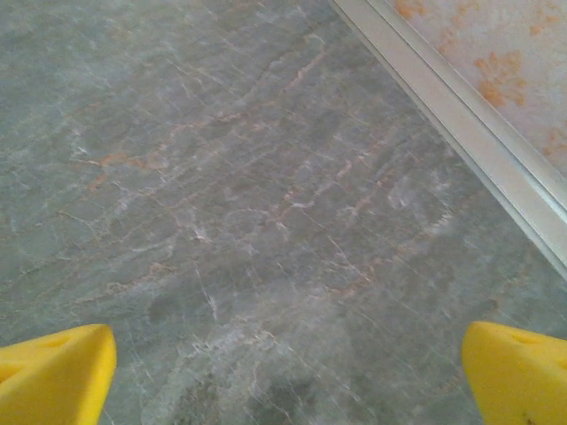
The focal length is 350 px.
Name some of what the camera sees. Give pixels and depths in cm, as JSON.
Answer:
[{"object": "aluminium frame rail", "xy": [461, 133], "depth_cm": 25.2}]

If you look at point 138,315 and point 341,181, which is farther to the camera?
point 341,181

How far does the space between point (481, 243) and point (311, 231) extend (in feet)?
0.313

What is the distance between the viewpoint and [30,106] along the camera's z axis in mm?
237

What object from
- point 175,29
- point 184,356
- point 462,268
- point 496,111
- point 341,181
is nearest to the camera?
point 184,356

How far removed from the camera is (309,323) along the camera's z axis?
17.0 centimetres

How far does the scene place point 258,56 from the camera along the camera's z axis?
26.6cm

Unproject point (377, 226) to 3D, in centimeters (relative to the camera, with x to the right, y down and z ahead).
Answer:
(5.2, 0.9, 19.7)

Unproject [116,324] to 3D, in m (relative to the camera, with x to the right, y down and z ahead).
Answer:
(-0.083, 0.056, 0.168)

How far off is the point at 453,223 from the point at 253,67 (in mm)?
177

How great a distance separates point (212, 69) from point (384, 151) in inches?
5.55

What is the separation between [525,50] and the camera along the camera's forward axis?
26.5 centimetres

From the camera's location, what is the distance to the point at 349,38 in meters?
0.278

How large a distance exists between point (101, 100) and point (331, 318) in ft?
0.695

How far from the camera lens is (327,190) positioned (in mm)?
207

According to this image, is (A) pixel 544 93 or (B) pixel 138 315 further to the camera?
(A) pixel 544 93

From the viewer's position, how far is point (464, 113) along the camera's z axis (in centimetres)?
26.2

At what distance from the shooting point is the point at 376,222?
0.649 feet
